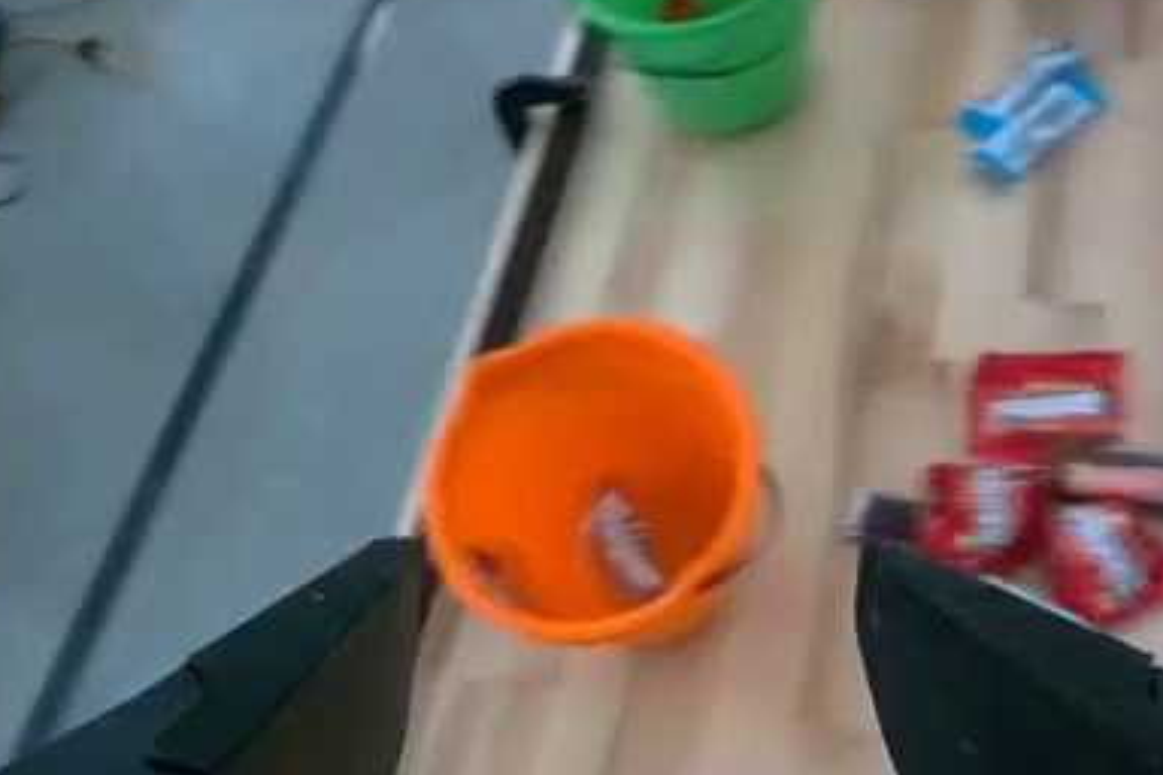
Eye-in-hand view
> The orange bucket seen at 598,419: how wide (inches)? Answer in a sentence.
It's about 6.6 in across.
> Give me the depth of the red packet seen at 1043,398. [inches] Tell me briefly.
Looks like 21.4 in.
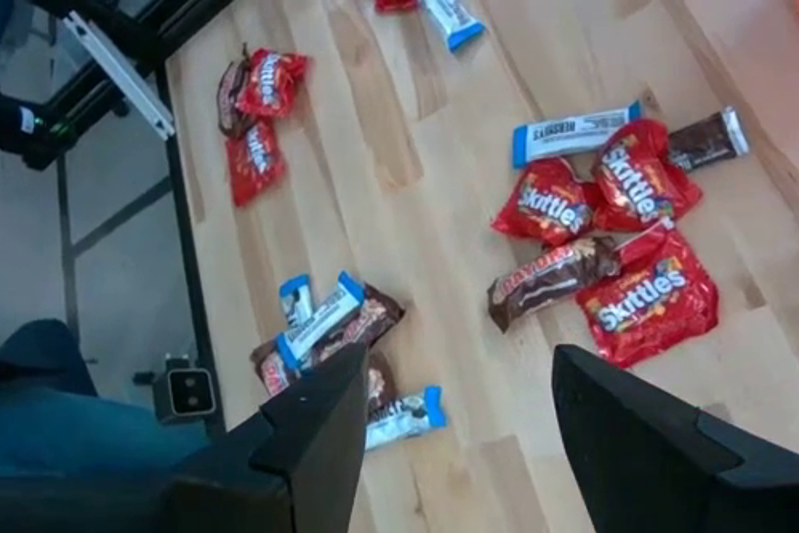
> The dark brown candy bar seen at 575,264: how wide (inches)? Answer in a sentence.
It's about 1.2 in across.
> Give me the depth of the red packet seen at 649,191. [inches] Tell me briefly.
Looks like 12.6 in.
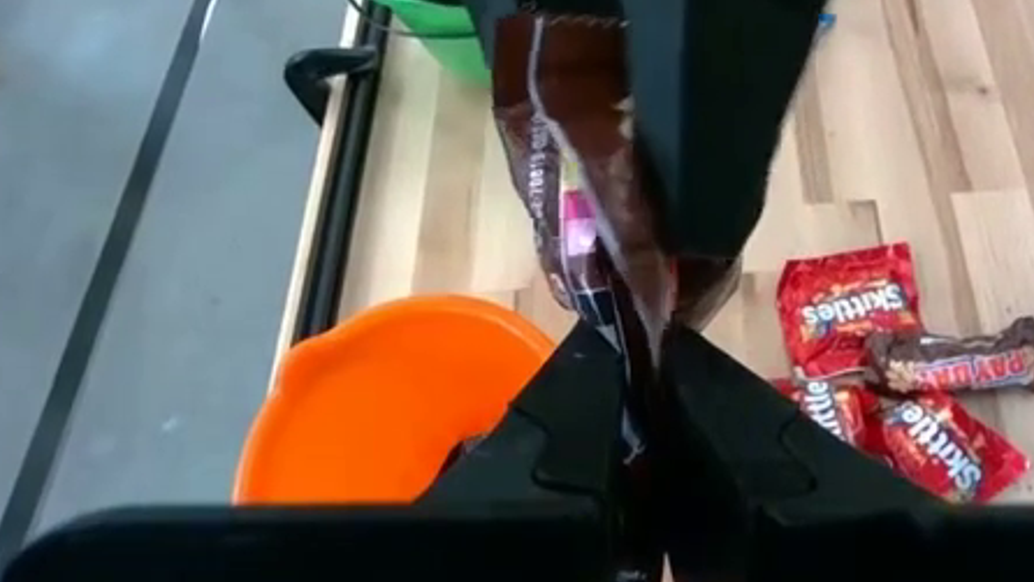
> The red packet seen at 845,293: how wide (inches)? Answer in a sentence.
It's about 3.0 in across.
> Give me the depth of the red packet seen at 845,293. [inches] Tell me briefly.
Looks like 17.3 in.
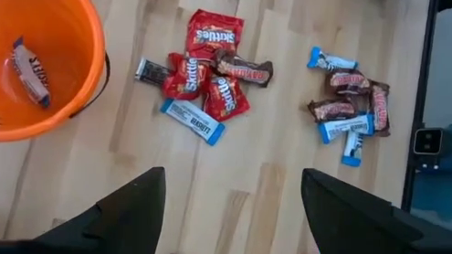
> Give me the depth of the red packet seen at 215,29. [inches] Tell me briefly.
Looks like 16.9 in.
